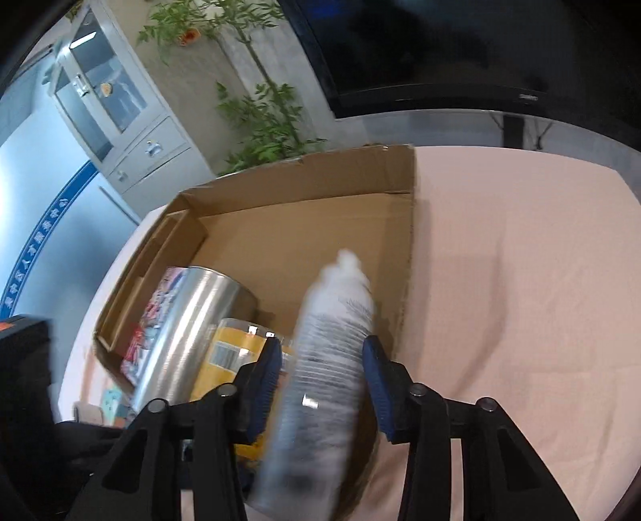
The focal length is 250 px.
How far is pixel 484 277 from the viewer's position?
0.753 ft

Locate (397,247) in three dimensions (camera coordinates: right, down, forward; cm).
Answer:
(9.6, -3.4, 28.6)

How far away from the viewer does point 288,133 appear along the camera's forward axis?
91.2 cm

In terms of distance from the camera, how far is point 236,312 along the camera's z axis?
0.25m

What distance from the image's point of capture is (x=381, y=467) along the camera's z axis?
0.17 m

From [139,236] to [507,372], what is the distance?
1.02 meters

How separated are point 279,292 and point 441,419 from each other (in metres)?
0.28

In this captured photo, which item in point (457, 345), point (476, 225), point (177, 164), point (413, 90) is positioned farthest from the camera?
point (177, 164)

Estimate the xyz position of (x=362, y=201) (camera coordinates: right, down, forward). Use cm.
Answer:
(6.5, -10.9, 34.9)

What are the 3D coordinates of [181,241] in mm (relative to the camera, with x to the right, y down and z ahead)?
(-264, -67, 424)

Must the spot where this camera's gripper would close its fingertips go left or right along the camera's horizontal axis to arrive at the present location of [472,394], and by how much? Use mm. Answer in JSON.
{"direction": "right", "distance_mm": 138}

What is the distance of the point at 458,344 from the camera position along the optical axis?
0.669 feet

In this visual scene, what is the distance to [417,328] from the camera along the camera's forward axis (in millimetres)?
231

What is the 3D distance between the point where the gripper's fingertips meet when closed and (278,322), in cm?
17.3

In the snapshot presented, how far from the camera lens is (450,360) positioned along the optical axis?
0.20m

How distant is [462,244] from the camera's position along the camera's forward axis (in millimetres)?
264

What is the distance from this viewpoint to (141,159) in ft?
2.74

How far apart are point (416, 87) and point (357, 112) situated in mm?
200

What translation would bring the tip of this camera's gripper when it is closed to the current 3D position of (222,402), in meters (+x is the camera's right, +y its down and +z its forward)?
(-0.034, 0.007, -0.056)

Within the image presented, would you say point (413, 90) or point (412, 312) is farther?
point (413, 90)

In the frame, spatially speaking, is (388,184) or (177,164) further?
(177,164)

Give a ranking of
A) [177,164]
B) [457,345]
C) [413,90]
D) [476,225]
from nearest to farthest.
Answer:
[457,345] → [476,225] → [413,90] → [177,164]

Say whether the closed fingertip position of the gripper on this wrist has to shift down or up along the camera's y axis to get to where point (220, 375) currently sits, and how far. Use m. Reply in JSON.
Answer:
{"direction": "down", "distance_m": 0.038}

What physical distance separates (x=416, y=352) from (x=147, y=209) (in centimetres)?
152.8

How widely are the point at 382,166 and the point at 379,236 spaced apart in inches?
3.84

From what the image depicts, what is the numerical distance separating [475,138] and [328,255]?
88.4cm

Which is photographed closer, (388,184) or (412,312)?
(412,312)
